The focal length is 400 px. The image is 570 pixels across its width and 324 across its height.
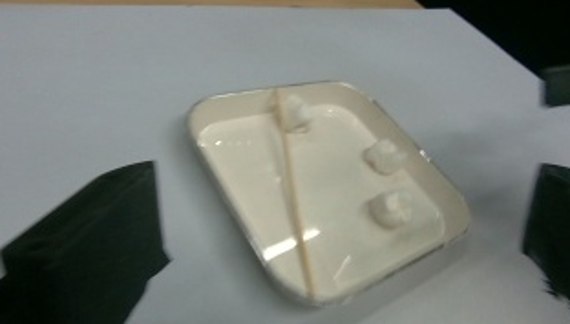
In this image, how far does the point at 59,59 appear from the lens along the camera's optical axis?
27.1 centimetres

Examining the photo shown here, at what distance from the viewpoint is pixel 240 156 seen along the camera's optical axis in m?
0.253

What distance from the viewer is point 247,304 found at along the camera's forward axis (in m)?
0.189

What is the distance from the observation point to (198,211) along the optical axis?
218 mm

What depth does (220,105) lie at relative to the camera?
0.262 metres

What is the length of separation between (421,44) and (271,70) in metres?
0.215

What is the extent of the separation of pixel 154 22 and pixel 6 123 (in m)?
0.148

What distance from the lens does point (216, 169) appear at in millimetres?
240

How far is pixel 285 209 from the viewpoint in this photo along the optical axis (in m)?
0.234

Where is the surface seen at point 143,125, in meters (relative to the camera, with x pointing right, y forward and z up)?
(-0.087, 0.251, 0.023)

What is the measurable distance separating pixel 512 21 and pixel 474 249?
2.860 ft

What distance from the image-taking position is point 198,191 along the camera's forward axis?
0.228 metres

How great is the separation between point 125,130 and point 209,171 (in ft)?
0.201

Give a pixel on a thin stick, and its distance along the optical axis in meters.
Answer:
[293,187], 0.245 meters

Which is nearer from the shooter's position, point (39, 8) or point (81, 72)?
point (81, 72)

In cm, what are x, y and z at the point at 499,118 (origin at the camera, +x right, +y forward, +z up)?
(21.6, 38.7, 4.4)

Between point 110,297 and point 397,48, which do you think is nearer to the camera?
point 110,297

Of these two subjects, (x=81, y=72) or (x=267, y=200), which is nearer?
(x=267, y=200)
